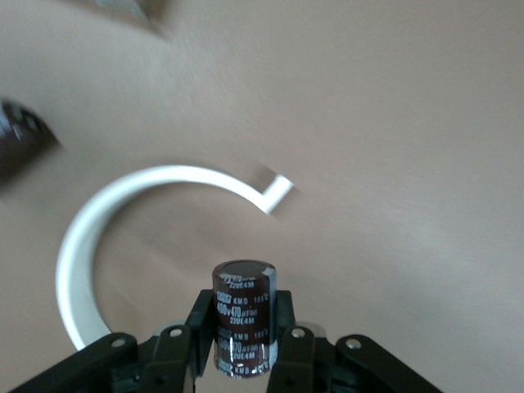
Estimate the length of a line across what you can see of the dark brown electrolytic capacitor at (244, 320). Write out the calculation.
Actual size ≈ 5.1 cm
Opposite edges: (244, 259), (245, 377)
Apparent size = √((245 - 244)² + (377 - 259)²) = 118 px
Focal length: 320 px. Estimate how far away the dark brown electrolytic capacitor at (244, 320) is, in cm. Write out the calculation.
Distance = focal length · actual size / apparent size = 320 · 5.1 / 118 = 13.8 cm
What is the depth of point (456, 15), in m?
0.205
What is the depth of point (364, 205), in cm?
22.1
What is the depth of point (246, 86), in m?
0.212
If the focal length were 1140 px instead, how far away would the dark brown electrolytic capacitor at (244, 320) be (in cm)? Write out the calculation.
Distance = focal length · actual size / apparent size = 1140 · 5.1 / 118 = 49.3 cm
